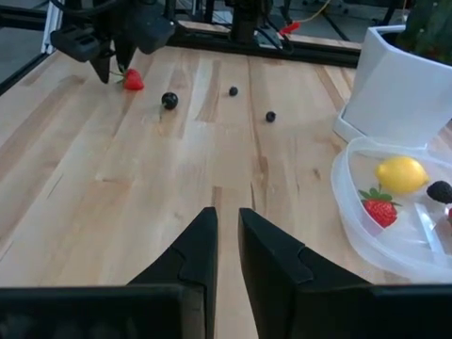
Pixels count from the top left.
Relative to the small yellow toy lemon @ (400, 173), where is the dark berry @ (440, 192) along the camera's left/right, up/down and forward/back axes? Measure in centimeters.
4.8 centimetres to the right, then 2.1 centimetres down, then 0.4 centimetres forward

Would a 3 centimetres gap between the fingers be too small for the small yellow toy lemon?
yep

